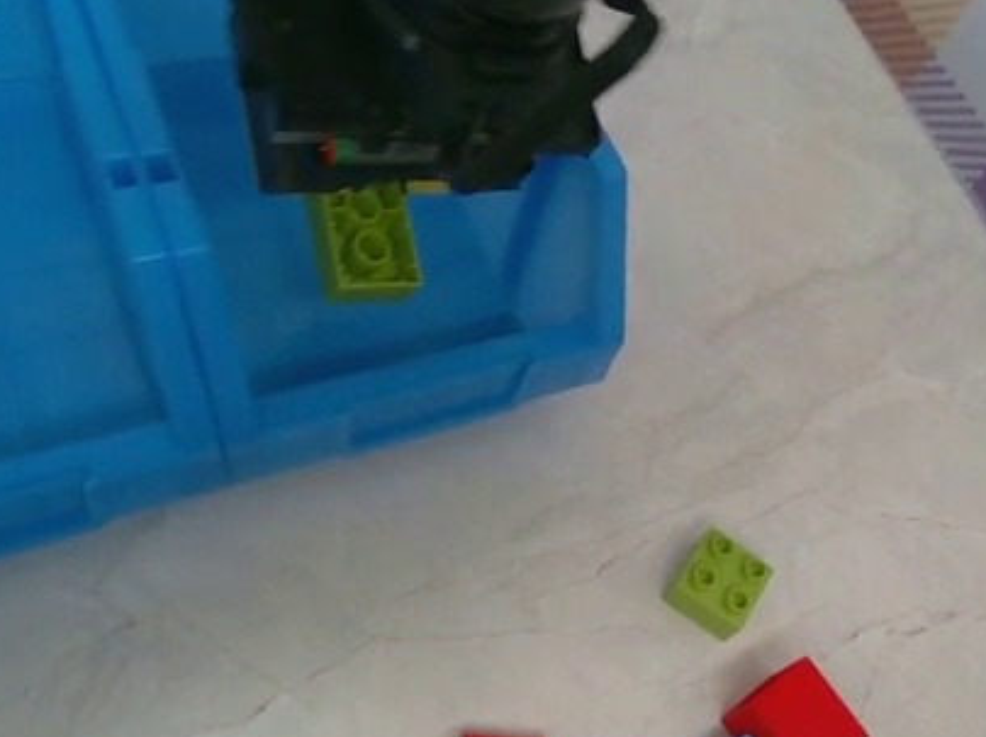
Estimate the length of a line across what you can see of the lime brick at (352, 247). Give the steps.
Physical span ~ 3.5 cm
Edge pixels: (317, 252), (413, 239)
Apparent span = sqrt((413 - 317)**2 + (252 - 239)**2) = 97 px
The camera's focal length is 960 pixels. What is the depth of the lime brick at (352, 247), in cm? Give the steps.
Distance = focal length * physical span / apparent span = 960 * 3.5 / 97 = 34.6 cm
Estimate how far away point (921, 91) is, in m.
0.660
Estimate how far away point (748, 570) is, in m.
0.385
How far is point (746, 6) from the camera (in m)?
0.580
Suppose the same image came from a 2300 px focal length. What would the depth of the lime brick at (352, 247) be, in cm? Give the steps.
Distance = focal length * physical span / apparent span = 2300 * 3.5 / 97 = 83.0 cm
